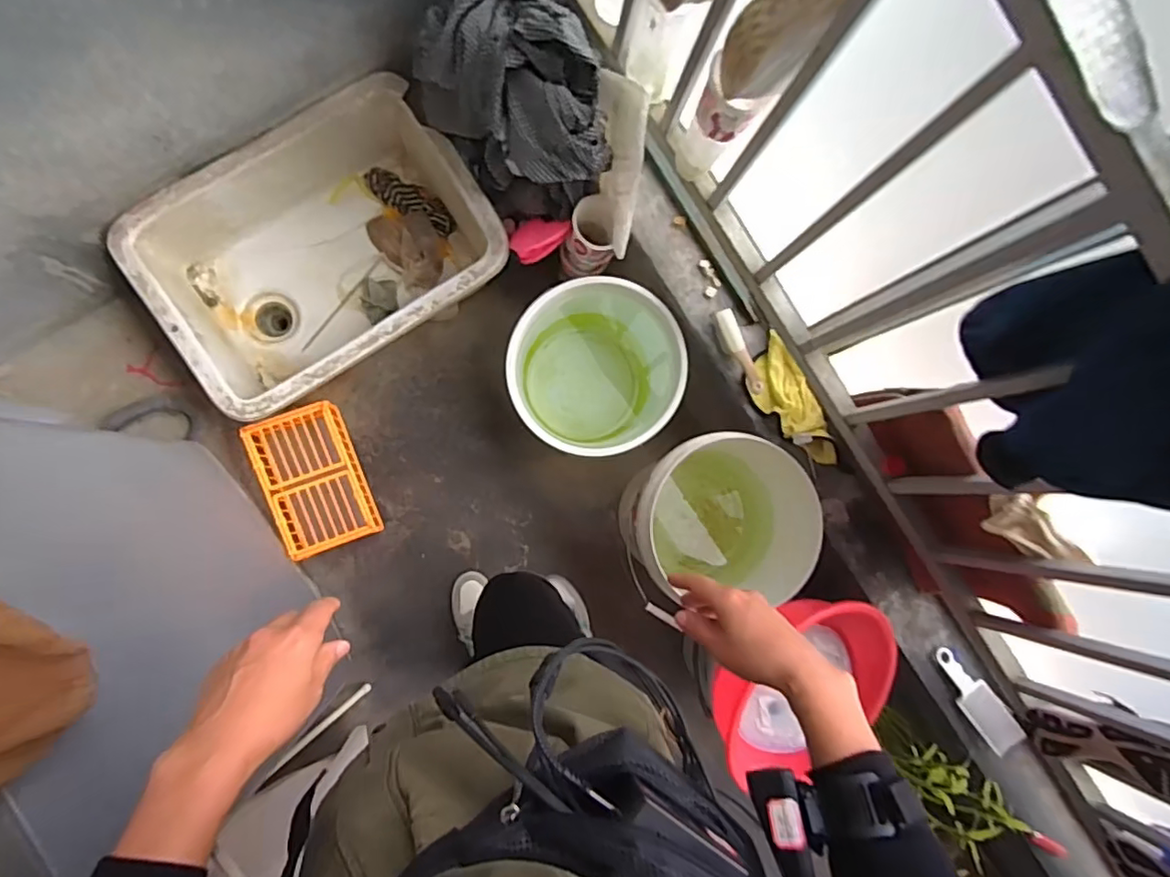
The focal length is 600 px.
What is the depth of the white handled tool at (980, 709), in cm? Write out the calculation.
Opposite edges: (937, 649), (1014, 747)
True size across the line of sight ≈ 23.0 cm
Size in the image = sqrt((1014 - 937)^2 + (747 - 649)^2) = 125 px
Depth = focal length * true size / size in the image = 600 * 23.0 / 125 = 110.4 cm
